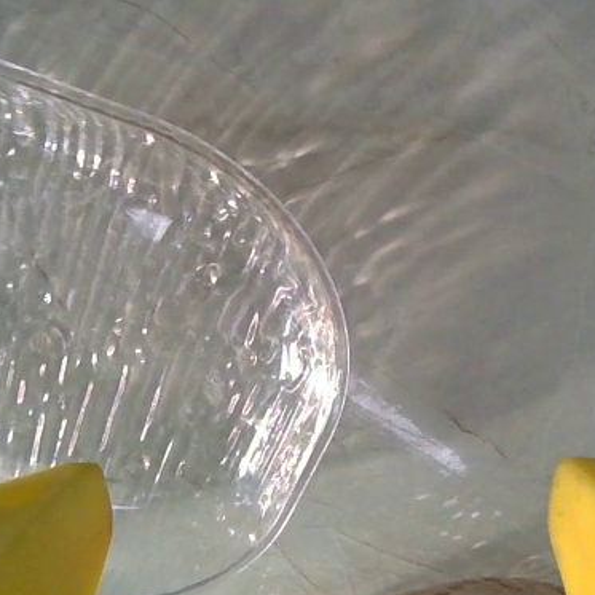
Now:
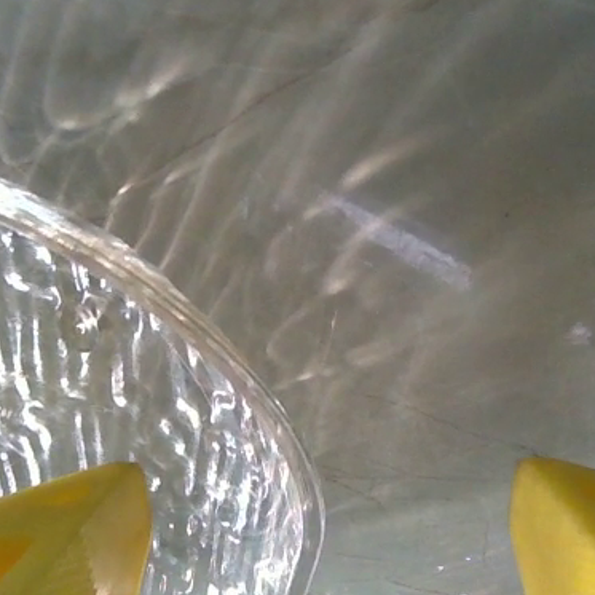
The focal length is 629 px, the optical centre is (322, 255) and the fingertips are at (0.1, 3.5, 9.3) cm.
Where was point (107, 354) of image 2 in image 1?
[211, 306]
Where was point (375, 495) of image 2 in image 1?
[345, 443]
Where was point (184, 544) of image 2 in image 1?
[201, 471]
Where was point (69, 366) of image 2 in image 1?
[182, 314]
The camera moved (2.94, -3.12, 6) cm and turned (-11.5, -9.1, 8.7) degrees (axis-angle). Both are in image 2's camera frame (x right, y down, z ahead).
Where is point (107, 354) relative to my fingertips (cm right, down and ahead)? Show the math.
Same point in image 1: (211, 306)
Lens distortion: small
Corrected for the turn = (211, 306) rotated by (11.5, 9.1, -8.7) degrees = (311, 188)
Parallax in x = 311 - 107 = 204 px
Pixels from centre = 311 - 322 = -11 px
Depth = (focal length * move right - pixels from centre * move ahead) / parallax = (629 * 2.94 - (-11) * 6) / 204 = (1849.26 - (-66)) / 204 = 1915.26 / 204 = 9.4 cm
Right of the camera = (x - centre x) * depth / focal length = (107 - 322) * 9.4 / 629 = -3.2 cm
Down from the camera = (y - centre y) * depth / focal length = (354 - 255) * 9.4 / 629 = 1.5 cm
Offset = (right, down, depth) - fingertips = (-3.2, 1.5, 9.4) - (0.1, 3.5, 9.3) = (-3.3, -2.0, 0.1) cm
Would closing now pinch that exact spot? maybe
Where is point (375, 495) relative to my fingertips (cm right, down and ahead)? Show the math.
Same point in image 1: (345, 443)
Lens distortion: small
Corrected for the turn = (345, 443) rotated by (11.5, 9.1, -8.7) degrees = (462, 301)
Parallax in y = 301 - 495 = -194 px
Pixels from centre = 301 - 255 = 46 px
Depth = (focal length * move down - pixels from centre * move ahead) / parallax = (629 * (-3.12) - 46 * 6) / (-194) = (-1962.48 - 276) / (-194) = -2238.48 / (-194) = 11.5 cm
Right of the camera = (x - centre x) * depth / focal length = (375 - 322) * 11.5 / 629 = 1.0 cm
Down from the camera = (y - centre y) * depth / focal length = (495 - 255) * 11.5 / 629 = 4.4 cm
Offset = (right, down, depth) - fingertips = (1.0, 4.4, 11.5) - (0.1, 3.5, 9.3) = (0.9, 0.9, 2.2) cm
Would closing now pinch that exact spot? no
